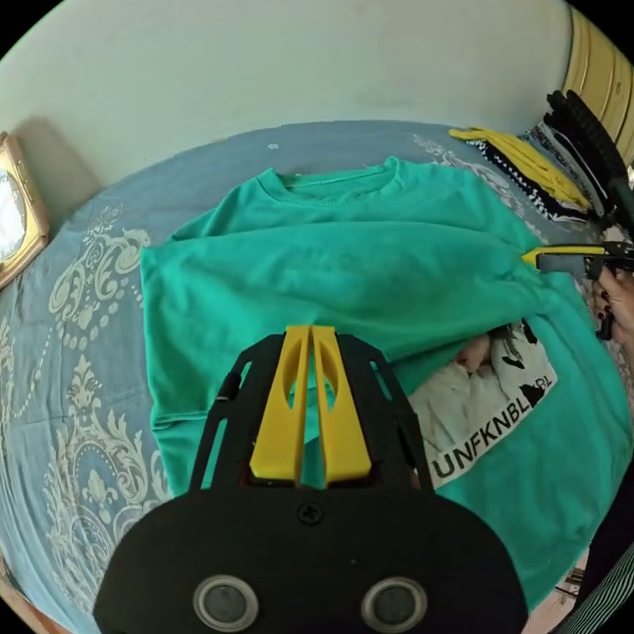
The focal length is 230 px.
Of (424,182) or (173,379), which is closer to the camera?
(173,379)

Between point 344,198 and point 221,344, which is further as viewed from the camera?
point 344,198

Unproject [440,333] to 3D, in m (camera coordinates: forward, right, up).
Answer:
(0.204, 0.117, -0.014)

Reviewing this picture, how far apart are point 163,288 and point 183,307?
4.4cm

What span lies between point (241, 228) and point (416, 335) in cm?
24.1

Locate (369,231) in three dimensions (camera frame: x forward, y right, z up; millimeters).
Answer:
(265, 62, 102)

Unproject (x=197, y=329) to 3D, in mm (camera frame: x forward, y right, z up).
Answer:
(208, -116, -11)

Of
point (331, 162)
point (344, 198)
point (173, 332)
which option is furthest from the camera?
point (331, 162)

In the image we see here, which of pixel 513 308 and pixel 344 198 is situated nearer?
pixel 513 308

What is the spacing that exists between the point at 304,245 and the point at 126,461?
0.299 meters

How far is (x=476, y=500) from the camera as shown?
13.7cm

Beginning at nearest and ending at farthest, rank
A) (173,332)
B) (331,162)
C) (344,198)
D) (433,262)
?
(173,332)
(433,262)
(344,198)
(331,162)

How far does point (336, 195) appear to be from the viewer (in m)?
0.309

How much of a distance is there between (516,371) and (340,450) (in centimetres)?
25.0

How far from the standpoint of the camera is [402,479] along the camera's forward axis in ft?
0.178

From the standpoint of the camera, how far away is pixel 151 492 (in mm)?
144

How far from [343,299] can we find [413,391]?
0.106 meters

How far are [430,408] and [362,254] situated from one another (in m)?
0.170

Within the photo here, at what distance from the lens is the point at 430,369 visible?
193 millimetres

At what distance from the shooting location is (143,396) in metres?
0.188

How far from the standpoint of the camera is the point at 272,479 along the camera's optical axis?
56mm

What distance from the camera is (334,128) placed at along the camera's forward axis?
1.519 feet

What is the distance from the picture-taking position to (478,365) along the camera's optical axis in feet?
0.654
